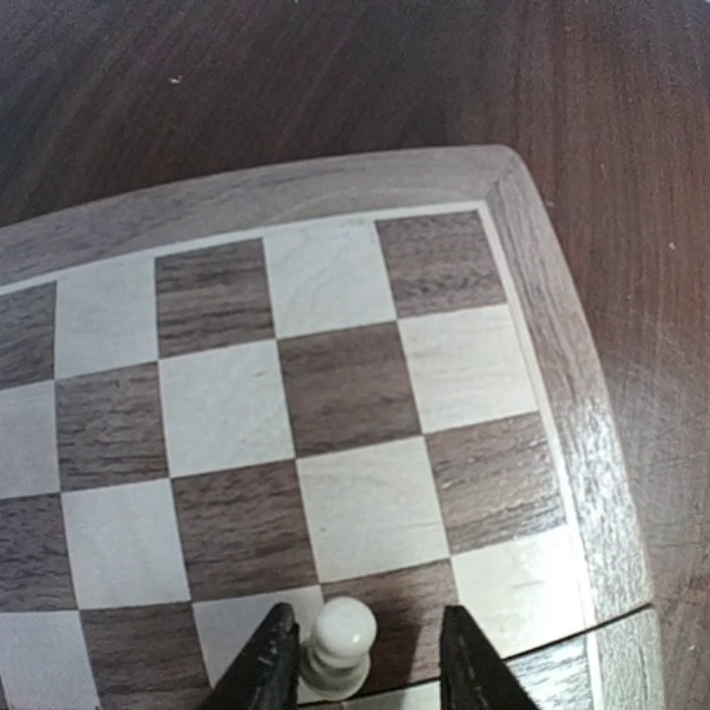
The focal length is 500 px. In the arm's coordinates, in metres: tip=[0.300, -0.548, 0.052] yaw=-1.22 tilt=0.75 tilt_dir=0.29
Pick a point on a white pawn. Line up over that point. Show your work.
White pawn: at (333, 664)
Spot straight below the gripper: (371, 627)
Error right in the image ≈ -0.007 m
Error up in the image ≈ -0.007 m
Image right, in the arm's axes = (cos(yaw), sin(yaw)) = (cos(-1.22), sin(-1.22)) = (0.344, -0.939)
Image up, in the arm's axes = (-sin(yaw), cos(yaw)) = (0.939, 0.344)
Move = error right * image right + error up * image up = -0.007 * (0.344, -0.939) + (-0.007) * (0.939, 0.344) = (-0.009, 0.004) m
Target = tip + move = (0.300, -0.548) + (-0.009, 0.004) = (0.291, -0.544) m
Distance to move = sqrt((-0.009)^2 + 0.004^2) = 0.010 m
Lined up already (within 0.02 m)? 0.010 < 0.02, so yes
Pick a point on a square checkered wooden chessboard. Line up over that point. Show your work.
Square checkered wooden chessboard: at (147, 447)
Spot straight below the gripper: (371, 627)
Error right in the image ≈ -0.053 m
Error up in the image ≈ 0.039 m
Image right, in the arm's axes = (cos(yaw), sin(yaw)) = (cos(-1.22), sin(-1.22)) = (0.344, -0.939)
Image up, in the arm's axes = (-sin(yaw), cos(yaw)) = (0.939, 0.344)
Move = error right * image right + error up * image up = -0.053 * (0.344, -0.939) + 0.039 * (0.939, 0.344) = (0.018, 0.063) m
Target = tip + move = (0.300, -0.548) + (0.018, 0.063) = (0.318, -0.485) m
Distance to move = sqrt(0.018^2 + 0.063^2) = 0.066 m
Lined up already (within 0.02 m)? 0.066 >= 0.02, so no
